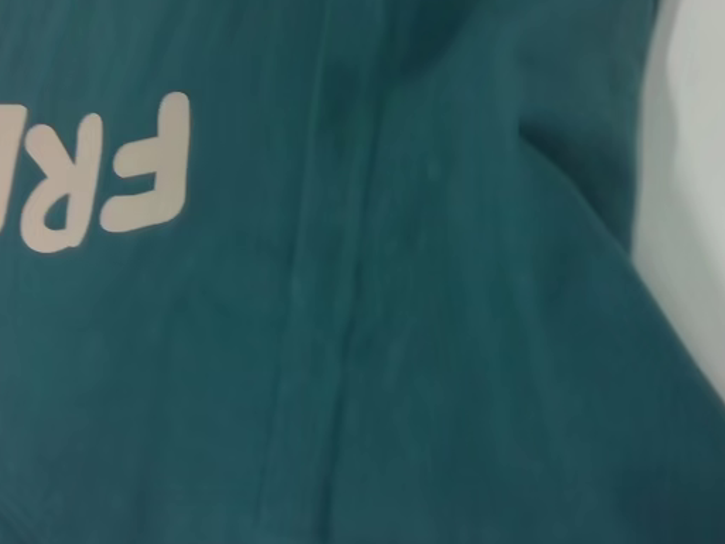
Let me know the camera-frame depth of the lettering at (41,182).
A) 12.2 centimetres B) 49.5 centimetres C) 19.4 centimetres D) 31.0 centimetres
D) 31.0 centimetres
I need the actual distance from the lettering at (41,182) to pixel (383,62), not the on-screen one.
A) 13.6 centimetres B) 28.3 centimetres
A) 13.6 centimetres
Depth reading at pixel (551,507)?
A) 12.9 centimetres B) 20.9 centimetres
B) 20.9 centimetres
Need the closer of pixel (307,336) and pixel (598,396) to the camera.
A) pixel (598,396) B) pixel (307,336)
A) pixel (598,396)
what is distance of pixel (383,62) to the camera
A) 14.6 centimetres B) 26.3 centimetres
B) 26.3 centimetres
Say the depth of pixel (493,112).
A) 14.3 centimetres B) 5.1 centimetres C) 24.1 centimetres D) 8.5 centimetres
C) 24.1 centimetres
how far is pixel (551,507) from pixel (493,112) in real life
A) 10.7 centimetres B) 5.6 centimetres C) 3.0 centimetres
A) 10.7 centimetres
